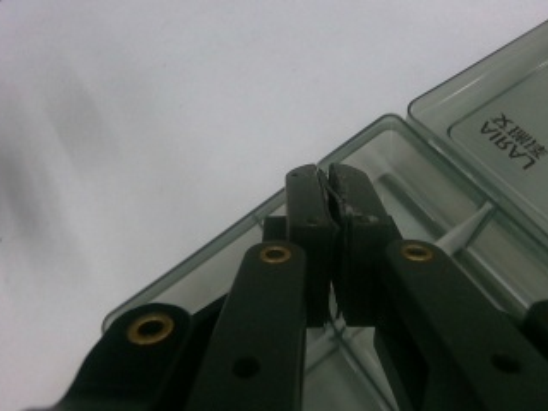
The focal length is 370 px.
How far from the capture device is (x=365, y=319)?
0.082 m

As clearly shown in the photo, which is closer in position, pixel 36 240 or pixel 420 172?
pixel 420 172

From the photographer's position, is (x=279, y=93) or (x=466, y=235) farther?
(x=279, y=93)

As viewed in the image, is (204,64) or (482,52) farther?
(204,64)

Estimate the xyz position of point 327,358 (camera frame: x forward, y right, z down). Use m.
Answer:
(0.144, 0.021, 0.060)

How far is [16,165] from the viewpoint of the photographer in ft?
0.772

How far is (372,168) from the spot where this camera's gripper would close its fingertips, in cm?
7.2

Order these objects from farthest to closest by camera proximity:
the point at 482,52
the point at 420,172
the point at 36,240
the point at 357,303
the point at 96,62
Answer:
the point at 96,62, the point at 36,240, the point at 482,52, the point at 420,172, the point at 357,303

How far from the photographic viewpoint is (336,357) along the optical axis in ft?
0.472

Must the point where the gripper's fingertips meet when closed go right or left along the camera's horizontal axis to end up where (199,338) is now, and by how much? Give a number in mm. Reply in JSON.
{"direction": "left", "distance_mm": 28}

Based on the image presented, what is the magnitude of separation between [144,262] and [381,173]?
120 mm

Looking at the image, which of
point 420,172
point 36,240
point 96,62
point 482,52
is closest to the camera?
point 420,172

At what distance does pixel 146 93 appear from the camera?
0.764 ft

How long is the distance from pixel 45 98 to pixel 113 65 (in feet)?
0.166

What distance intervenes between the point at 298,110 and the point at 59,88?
0.170m

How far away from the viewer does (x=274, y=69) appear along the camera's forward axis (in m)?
0.214

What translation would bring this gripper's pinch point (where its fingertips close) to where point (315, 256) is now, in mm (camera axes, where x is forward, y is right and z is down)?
(-28, -6, 5)

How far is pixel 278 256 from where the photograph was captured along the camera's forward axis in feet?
0.258

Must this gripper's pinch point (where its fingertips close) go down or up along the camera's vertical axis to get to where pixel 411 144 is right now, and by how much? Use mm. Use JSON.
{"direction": "up", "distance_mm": 30}

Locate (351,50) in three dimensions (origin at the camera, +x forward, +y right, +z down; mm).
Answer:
(206, 44, -87)

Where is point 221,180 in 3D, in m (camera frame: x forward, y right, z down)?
(0.192, -0.026, -0.013)

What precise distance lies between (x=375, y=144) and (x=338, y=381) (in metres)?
0.094

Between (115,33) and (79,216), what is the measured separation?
14.0 cm

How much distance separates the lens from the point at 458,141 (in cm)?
14.6

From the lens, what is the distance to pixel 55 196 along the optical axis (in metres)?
0.217

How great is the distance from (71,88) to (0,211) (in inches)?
3.53

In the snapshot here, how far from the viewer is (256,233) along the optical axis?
0.134 metres
